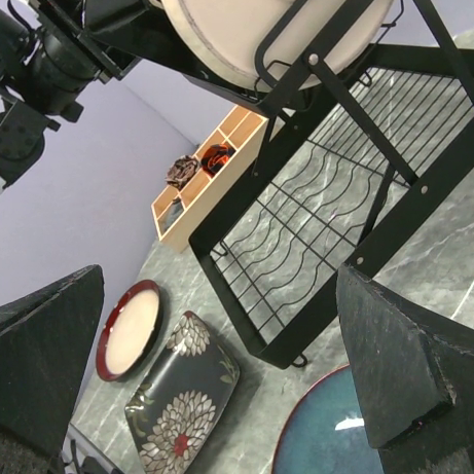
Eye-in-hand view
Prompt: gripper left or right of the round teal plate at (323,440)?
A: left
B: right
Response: A

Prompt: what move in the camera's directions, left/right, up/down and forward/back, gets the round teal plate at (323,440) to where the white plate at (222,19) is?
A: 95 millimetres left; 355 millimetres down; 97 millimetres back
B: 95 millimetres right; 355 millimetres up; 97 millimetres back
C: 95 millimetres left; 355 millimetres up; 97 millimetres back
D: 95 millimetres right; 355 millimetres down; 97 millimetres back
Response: C

